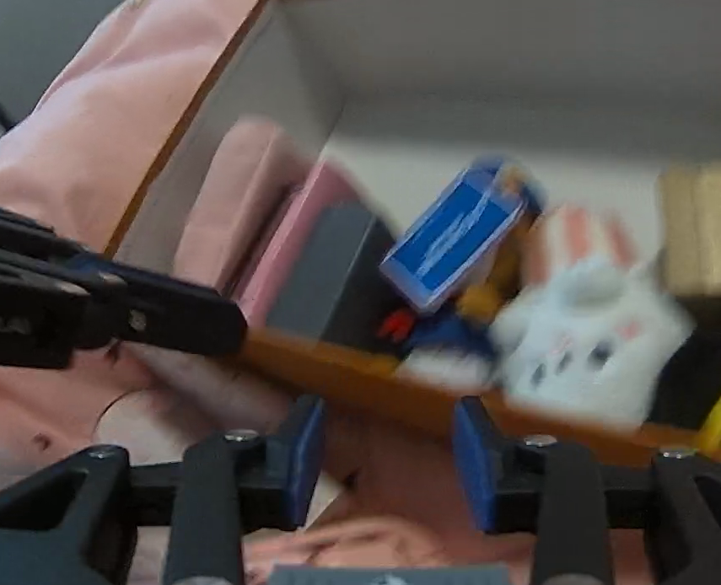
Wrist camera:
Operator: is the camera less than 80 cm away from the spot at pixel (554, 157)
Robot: Yes.
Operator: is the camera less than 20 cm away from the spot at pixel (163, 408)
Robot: No.
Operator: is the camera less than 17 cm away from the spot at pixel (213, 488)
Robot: Yes.
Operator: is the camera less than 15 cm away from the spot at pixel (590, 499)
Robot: Yes.
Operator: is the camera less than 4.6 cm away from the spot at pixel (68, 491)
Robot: No.
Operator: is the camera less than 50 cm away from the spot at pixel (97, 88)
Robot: Yes.
